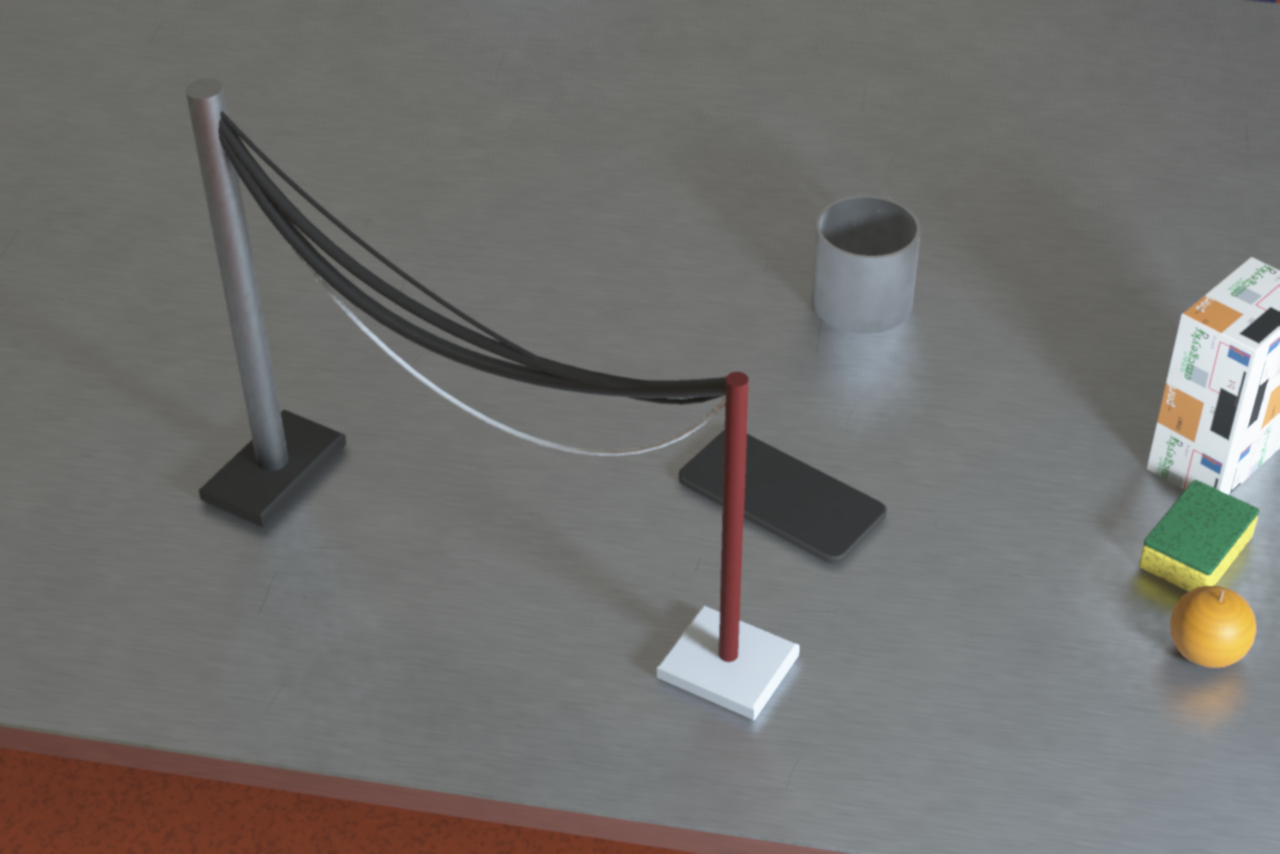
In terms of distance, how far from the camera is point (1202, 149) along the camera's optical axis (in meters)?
1.965

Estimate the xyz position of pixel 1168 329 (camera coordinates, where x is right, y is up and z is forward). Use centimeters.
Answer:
(46.9, 8.6, 176.1)

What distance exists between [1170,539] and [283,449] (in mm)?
705

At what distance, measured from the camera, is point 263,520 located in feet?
5.196

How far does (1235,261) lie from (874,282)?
0.364 meters

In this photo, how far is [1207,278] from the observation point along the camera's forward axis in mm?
1814

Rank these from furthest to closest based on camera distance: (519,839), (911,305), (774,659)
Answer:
(519,839) > (911,305) > (774,659)

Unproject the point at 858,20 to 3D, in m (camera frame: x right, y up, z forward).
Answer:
(0.236, 0.440, 2.150)

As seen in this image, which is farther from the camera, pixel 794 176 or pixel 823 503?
pixel 794 176

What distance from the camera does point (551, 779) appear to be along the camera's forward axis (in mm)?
1403

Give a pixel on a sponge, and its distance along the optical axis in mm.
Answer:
(1198, 537), 1529 mm

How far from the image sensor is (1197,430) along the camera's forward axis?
1568 mm

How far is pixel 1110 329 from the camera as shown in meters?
1.762

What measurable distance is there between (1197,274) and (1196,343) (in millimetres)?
317

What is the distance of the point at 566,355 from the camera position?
1743 mm

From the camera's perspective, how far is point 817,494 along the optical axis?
1600mm

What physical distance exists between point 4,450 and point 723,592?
646mm

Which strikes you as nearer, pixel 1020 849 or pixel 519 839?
pixel 1020 849
